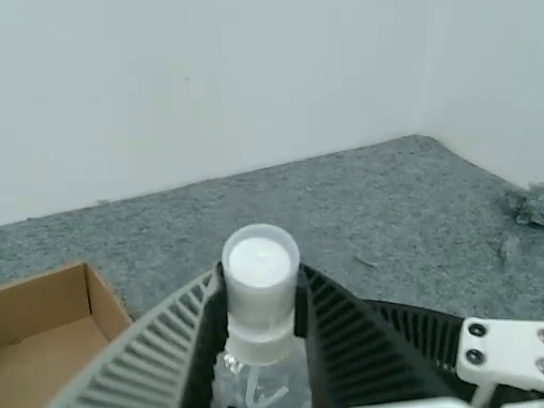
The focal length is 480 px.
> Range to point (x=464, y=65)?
0.707 m
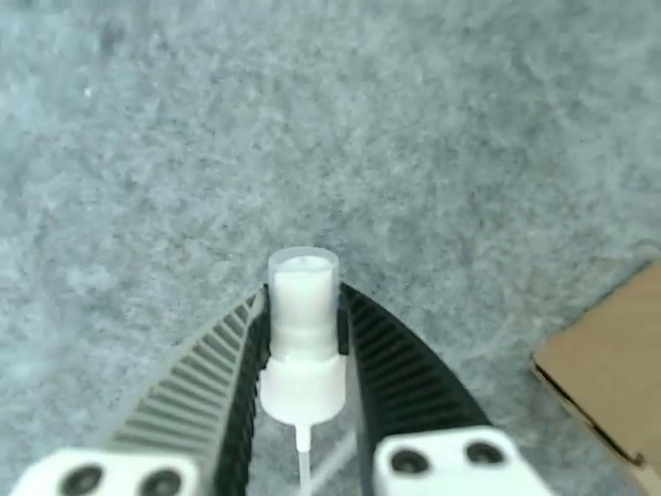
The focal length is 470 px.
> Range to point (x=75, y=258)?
0.137 m
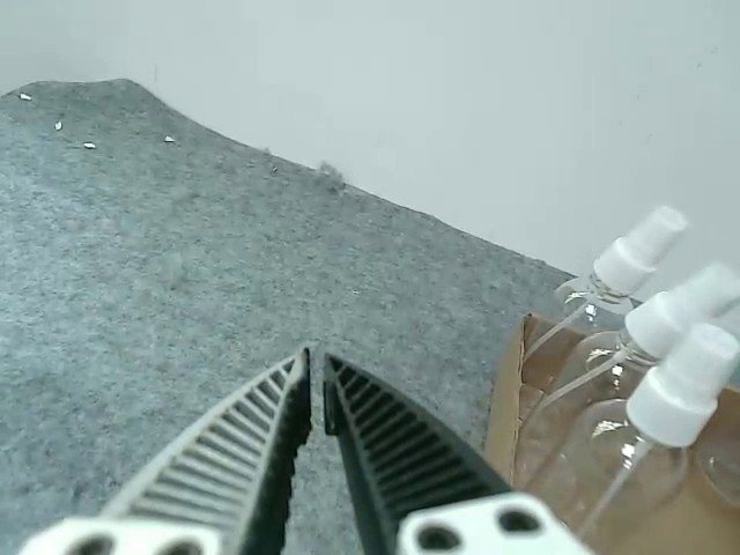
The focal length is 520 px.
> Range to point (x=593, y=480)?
0.206 m
